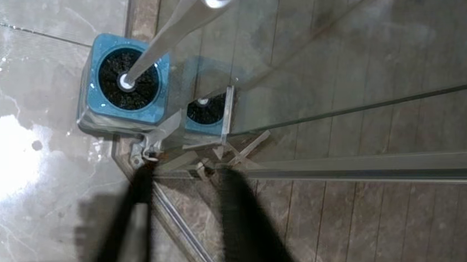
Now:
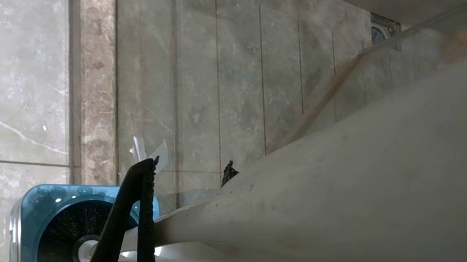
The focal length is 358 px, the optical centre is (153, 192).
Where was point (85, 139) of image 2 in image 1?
[134, 33]
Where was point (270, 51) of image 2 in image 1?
out of view
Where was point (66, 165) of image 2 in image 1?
hidden
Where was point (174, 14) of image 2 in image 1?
out of view
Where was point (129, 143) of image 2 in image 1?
hidden
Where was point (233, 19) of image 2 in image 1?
out of view
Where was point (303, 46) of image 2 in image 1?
out of view
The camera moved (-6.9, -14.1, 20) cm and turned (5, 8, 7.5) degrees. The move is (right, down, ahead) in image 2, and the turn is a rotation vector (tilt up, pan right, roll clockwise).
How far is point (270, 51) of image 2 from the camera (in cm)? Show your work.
In image 1: out of view, so can't triangulate
Depth by eye ≈ 56.6 cm
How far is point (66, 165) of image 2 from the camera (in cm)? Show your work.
In image 1: hidden, so can't triangulate
Depth by eye ≈ 41.9 cm
